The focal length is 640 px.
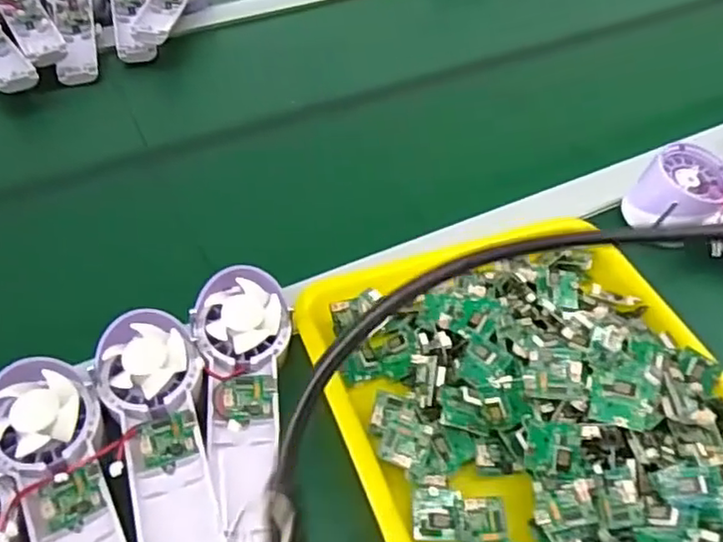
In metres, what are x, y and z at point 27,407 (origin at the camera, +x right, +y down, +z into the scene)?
(-0.189, 0.077, 0.356)

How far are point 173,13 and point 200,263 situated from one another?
12.60 inches

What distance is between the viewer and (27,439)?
13.96 inches

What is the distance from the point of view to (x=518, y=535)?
0.391m

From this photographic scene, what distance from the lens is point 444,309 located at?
0.432m

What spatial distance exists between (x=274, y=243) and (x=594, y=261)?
56.4cm

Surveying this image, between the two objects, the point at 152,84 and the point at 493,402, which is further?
the point at 152,84

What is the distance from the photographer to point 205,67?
31.41 inches

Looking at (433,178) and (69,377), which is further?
(433,178)

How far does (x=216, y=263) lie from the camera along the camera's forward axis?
2.877ft

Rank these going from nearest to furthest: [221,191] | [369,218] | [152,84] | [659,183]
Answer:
1. [659,183]
2. [152,84]
3. [221,191]
4. [369,218]

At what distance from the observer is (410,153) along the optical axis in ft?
3.634

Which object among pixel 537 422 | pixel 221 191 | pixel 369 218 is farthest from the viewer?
pixel 369 218

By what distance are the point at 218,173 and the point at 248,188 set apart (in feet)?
0.208

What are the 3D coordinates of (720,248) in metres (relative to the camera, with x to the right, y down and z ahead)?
(0.275, -0.018, 0.502)

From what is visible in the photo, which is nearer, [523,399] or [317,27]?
[523,399]

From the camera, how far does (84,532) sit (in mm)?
343

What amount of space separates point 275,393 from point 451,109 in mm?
818

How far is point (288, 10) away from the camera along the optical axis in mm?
842

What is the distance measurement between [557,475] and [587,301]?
0.141 meters

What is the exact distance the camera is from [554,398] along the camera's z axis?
0.383m

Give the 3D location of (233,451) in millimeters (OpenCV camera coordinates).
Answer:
(-77, 108, 385)

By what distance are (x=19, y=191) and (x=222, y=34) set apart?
0.333 metres
